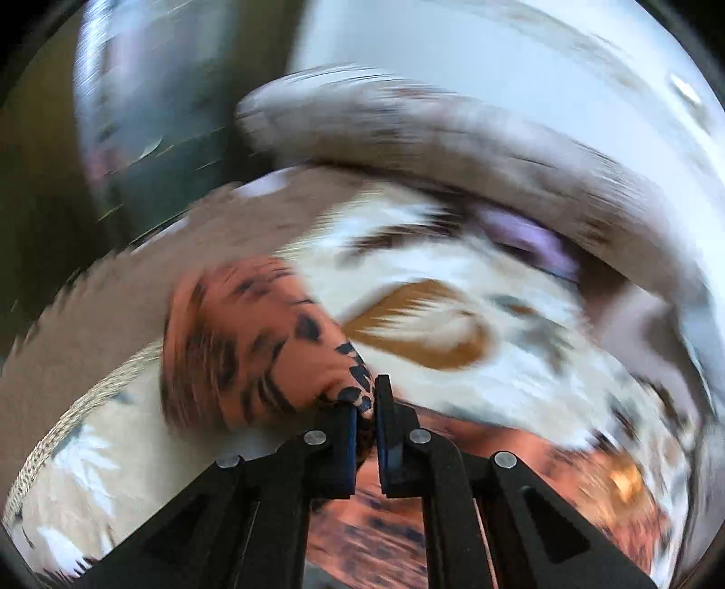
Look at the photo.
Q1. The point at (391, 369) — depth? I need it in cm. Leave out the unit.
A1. 22.6

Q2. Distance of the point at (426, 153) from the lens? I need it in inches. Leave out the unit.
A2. 11.1

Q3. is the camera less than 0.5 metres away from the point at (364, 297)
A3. Yes

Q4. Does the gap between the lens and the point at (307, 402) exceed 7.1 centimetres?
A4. Yes

